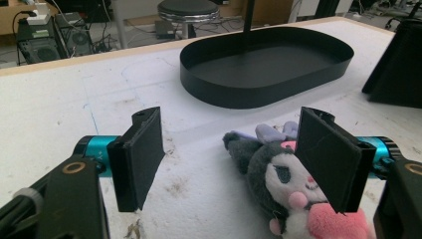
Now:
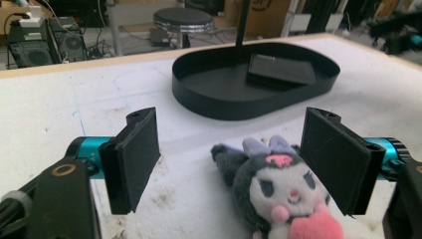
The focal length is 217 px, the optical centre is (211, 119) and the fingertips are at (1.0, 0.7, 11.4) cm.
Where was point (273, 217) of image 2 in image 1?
[290, 203]
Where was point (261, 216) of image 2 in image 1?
[278, 202]
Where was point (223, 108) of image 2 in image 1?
[234, 95]
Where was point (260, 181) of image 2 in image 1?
[276, 167]
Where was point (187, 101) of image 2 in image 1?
[197, 90]
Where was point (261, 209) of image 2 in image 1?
[278, 196]
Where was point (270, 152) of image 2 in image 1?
[284, 138]
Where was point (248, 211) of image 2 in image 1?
[264, 198]
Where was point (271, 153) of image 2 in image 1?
[285, 139]
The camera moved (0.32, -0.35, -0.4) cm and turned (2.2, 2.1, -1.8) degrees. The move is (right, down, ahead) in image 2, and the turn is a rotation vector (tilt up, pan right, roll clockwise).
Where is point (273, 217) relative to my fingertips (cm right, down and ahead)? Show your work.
In image 1: (290, 203)
Lens distortion: small
Without the rotation = (290, 203) rotated by (-2.2, -2.1, 1.8) degrees = (279, 214)
Parallax in x = 279 - 273 = 6 px, too small to triangulate
Depth by eye ≈ 12.7 cm
Right of the camera = (x - centre x) × depth / focal length = (273 - 211) × 12.7 / 217 = 3.6 cm
Down from the camera = (y - centre y) × depth / focal length = (217 - 119) × 12.7 / 217 = 5.7 cm
From the fingertips = (right, down, depth) - fingertips = (3.6, 5.7, 12.7) - (1.0, 0.7, 11.4) = (2.6, 5.0, 1.3) cm
Would the fingertips close on that exact spot? no
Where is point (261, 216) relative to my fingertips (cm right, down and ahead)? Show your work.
In image 1: (278, 202)
Lens distortion: small
Without the rotation = (278, 202) rotated by (-2.2, -2.1, 1.8) degrees = (268, 213)
Parallax in x = 268 - 261 = 7 px, too small to triangulate
Depth by eye ≈ 13.6 cm
Right of the camera = (x - centre x) × depth / focal length = (261 - 211) × 13.6 / 217 = 3.1 cm
Down from the camera = (y - centre y) × depth / focal length = (216 - 119) × 13.6 / 217 = 6.1 cm
From the fingertips = (right, down, depth) - fingertips = (3.1, 6.1, 13.6) - (1.0, 0.7, 11.4) = (2.1, 5.4, 2.2) cm
Would the fingertips close on that exact spot? no
